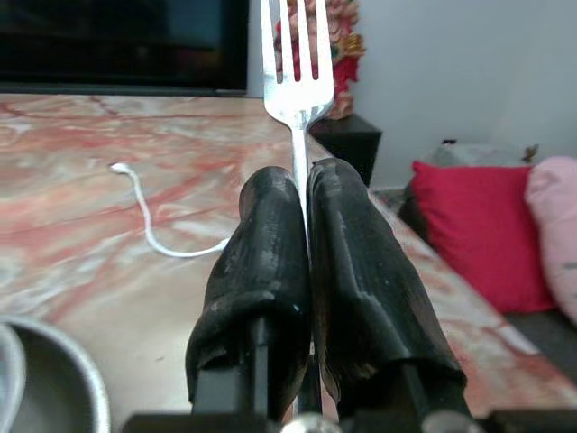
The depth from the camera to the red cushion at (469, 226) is 80.8 centimeters.
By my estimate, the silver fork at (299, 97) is 12.1 centimeters from the camera.
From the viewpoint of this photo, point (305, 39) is 12.5 centimeters away.
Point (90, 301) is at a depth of 27.9 centimeters.
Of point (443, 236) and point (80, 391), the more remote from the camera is point (443, 236).
